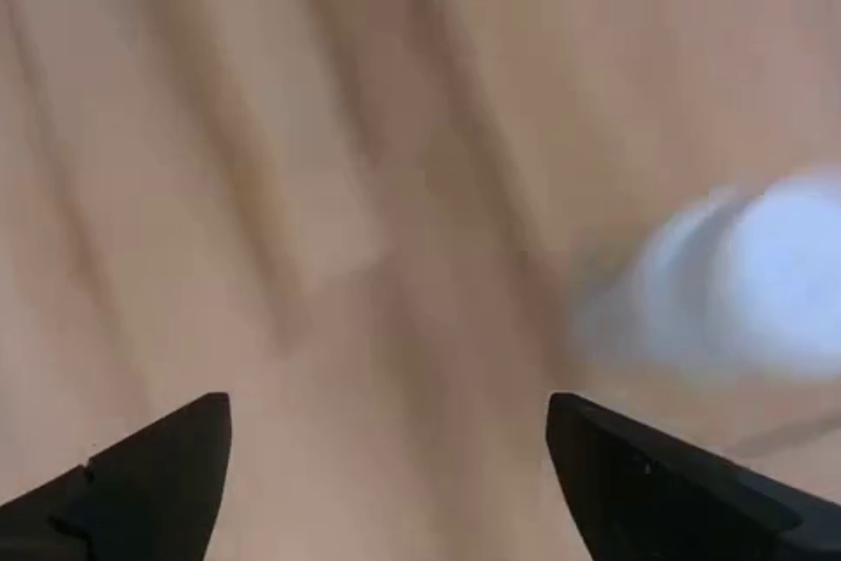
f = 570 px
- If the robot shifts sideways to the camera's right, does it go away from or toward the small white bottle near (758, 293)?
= toward
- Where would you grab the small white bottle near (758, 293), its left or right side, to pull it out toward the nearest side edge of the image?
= right
